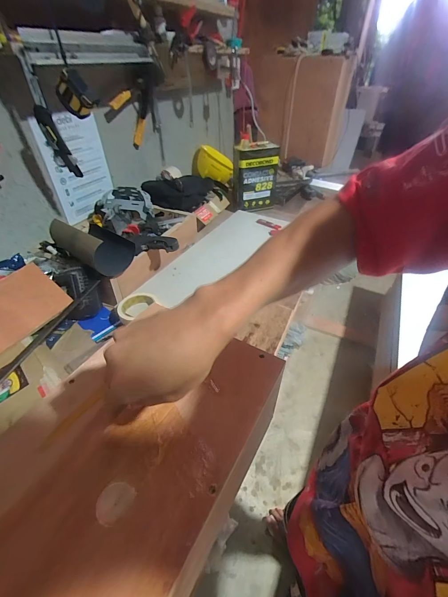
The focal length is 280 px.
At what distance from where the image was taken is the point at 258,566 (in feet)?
3.155

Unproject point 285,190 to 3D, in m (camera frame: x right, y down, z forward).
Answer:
(0.296, -0.520, 1.332)

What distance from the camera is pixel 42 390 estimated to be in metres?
0.490

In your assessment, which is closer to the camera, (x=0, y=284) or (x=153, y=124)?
(x=0, y=284)

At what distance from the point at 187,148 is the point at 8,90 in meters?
0.813

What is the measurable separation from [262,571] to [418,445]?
1095 millimetres

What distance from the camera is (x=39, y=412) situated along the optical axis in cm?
34.6

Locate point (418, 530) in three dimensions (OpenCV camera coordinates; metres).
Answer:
(0.148, 0.177, 0.211)

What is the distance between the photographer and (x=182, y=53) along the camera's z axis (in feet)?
2.951

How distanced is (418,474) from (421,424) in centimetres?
4.7

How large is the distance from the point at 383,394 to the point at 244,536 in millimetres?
1067

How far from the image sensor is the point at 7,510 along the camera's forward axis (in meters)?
0.272

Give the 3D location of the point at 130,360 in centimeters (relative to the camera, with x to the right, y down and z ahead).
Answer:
(-7.9, 5.2, 23.4)

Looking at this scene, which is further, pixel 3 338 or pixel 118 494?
pixel 3 338

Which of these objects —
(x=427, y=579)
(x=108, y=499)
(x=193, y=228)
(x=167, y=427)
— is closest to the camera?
(x=427, y=579)

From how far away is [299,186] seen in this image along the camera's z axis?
1358 millimetres

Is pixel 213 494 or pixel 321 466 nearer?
pixel 213 494

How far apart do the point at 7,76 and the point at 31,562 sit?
2.926 ft

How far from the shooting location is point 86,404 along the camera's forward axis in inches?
13.98

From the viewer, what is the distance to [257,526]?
41.04 inches

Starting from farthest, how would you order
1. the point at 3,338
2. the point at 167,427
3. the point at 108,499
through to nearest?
the point at 3,338 → the point at 167,427 → the point at 108,499

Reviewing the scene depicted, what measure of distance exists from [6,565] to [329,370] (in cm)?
152.4

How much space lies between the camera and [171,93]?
1.134 meters
